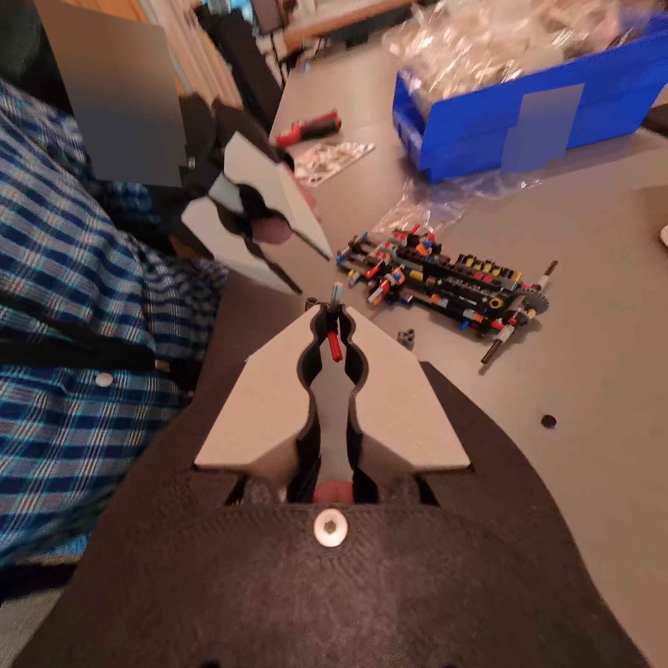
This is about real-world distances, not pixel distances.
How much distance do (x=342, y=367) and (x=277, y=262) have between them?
0.201 metres

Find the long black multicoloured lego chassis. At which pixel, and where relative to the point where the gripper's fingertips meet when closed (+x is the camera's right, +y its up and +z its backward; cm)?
(444, 285), offset (9.7, 2.8, -9.4)

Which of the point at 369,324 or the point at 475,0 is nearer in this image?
the point at 369,324

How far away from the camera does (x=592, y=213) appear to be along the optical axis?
0.987 ft

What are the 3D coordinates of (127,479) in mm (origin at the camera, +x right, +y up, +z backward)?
(-45, -31, -60)

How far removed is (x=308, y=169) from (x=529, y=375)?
530 mm

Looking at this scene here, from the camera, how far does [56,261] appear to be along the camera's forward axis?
0.198m

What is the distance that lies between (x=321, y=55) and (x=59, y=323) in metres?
1.910

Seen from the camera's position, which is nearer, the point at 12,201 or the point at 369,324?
the point at 369,324

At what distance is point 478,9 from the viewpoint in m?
0.365

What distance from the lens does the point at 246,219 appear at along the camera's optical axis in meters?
0.222

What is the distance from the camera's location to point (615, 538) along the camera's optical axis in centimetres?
15.1

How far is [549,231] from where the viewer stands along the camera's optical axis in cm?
29.9

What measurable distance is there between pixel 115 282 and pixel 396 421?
10.59 inches

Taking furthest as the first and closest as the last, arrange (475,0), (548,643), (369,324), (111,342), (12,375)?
(475,0) → (111,342) → (12,375) → (369,324) → (548,643)

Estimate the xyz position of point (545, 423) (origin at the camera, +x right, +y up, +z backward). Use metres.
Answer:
(0.142, -0.060, -0.189)

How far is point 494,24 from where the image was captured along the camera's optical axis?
35.7cm

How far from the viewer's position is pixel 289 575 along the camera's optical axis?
1.72 inches
